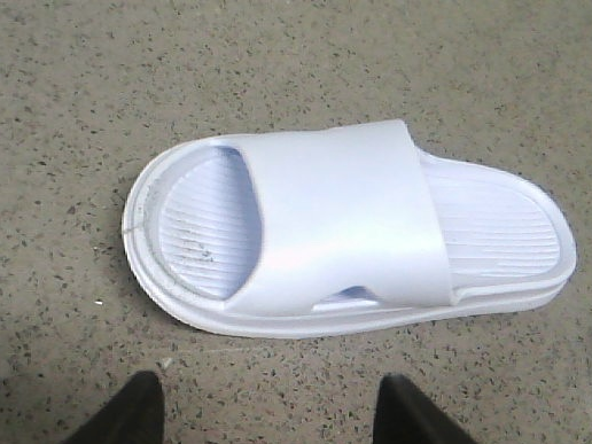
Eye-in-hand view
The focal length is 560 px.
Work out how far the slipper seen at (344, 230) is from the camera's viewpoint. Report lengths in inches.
9.0
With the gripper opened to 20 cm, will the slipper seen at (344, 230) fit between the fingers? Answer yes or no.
Yes.
